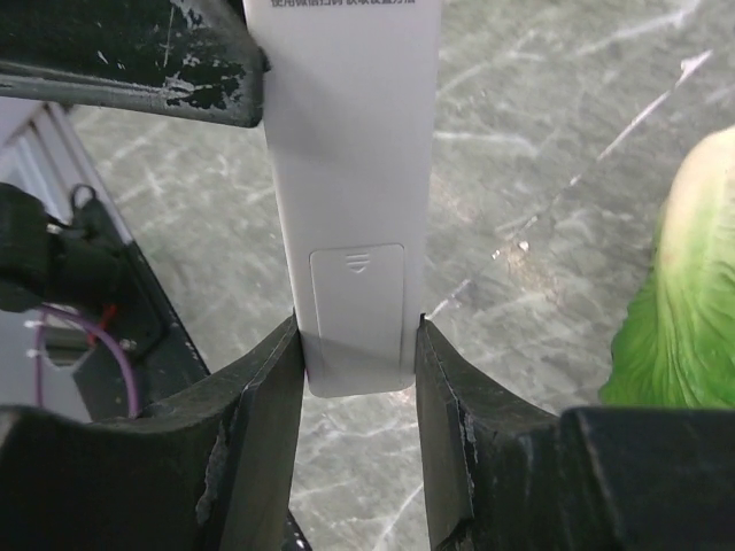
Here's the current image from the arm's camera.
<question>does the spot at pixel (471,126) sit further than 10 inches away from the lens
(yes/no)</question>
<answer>yes</answer>
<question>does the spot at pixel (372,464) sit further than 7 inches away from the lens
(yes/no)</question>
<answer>yes</answer>
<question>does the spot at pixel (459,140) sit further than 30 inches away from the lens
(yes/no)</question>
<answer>no</answer>
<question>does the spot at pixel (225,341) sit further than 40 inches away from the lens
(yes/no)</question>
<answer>no</answer>
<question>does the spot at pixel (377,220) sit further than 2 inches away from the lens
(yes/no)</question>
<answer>yes</answer>
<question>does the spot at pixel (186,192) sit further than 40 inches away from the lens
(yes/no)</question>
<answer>no</answer>
